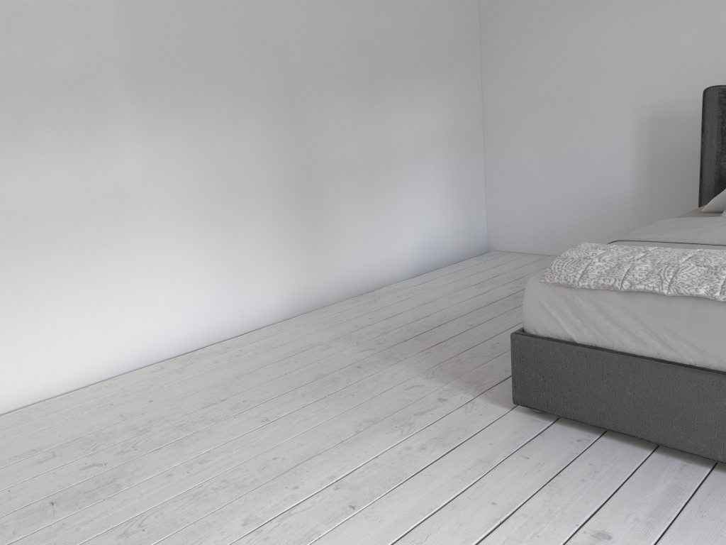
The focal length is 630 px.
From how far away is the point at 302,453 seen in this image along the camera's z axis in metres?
2.19

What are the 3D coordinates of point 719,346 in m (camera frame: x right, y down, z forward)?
(1.01, 0.22, 1.77)

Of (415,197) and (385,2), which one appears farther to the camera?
(415,197)

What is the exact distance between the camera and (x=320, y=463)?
212 cm

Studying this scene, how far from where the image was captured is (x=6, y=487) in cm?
213

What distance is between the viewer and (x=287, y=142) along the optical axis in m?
3.76

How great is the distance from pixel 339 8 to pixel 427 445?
2.87 metres

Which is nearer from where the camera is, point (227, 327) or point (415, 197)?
point (227, 327)

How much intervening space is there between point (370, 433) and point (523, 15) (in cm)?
366

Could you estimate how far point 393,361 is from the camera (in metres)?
2.99

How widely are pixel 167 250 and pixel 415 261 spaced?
201cm

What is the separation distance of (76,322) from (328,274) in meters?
1.60

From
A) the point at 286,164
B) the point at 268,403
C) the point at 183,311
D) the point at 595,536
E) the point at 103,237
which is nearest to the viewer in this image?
the point at 595,536

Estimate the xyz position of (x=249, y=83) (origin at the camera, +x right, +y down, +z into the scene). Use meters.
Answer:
(-0.64, -1.05, 3.53)

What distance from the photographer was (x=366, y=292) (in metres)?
4.37

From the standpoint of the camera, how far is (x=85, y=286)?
118 inches

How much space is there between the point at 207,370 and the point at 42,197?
42.8 inches

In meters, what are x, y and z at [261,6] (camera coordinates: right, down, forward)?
(-0.57, -1.48, 3.54)

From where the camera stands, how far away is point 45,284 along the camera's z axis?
2.87m

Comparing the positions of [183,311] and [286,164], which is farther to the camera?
[286,164]

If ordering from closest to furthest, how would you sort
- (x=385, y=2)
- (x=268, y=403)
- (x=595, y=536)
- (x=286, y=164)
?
(x=595, y=536) → (x=268, y=403) → (x=286, y=164) → (x=385, y=2)

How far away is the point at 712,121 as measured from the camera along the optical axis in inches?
138

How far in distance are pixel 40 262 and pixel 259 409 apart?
4.03 feet
